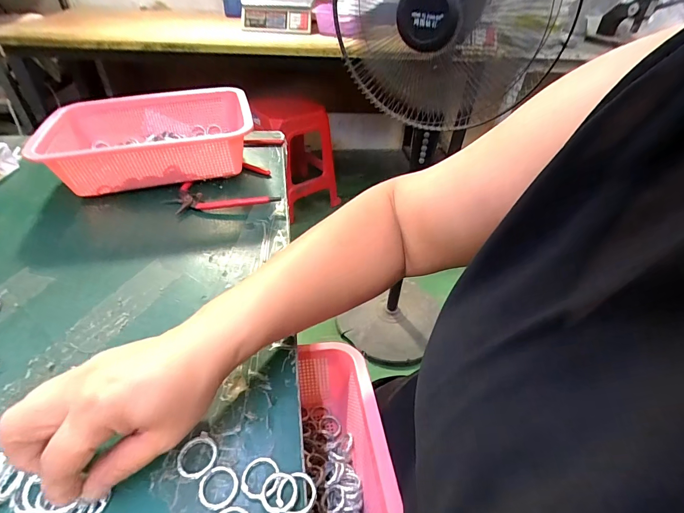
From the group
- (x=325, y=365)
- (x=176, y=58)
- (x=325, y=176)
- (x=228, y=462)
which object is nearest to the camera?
(x=228, y=462)

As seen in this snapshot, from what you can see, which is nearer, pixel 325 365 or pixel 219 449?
pixel 219 449

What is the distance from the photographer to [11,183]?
0.485 meters

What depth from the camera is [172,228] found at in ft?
1.425

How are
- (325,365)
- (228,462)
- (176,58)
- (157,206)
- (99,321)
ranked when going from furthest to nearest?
(176,58) → (157,206) → (325,365) → (99,321) → (228,462)

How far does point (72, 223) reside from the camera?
430mm

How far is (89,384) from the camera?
0.643 feet

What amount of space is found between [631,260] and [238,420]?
0.834 ft

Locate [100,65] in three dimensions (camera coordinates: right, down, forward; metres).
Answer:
(-0.921, -0.731, 1.374)

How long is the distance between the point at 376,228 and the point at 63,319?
292mm

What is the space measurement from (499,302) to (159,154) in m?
0.426

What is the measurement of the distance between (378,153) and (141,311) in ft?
6.727

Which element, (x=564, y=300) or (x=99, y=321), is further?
(x=99, y=321)

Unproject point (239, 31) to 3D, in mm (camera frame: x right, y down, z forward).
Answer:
(-400, -880, 1409)

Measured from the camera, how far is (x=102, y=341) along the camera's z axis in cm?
31.1

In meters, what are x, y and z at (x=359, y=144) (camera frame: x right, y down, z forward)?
(0.104, -0.687, 2.210)

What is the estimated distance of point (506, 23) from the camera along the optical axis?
1378mm

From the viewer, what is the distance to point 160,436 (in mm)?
211

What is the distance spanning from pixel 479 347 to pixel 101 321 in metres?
0.321

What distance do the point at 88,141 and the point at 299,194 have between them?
1.163 metres

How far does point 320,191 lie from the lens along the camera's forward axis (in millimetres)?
1695

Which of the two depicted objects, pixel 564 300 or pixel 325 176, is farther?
pixel 325 176

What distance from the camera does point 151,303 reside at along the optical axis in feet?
1.135
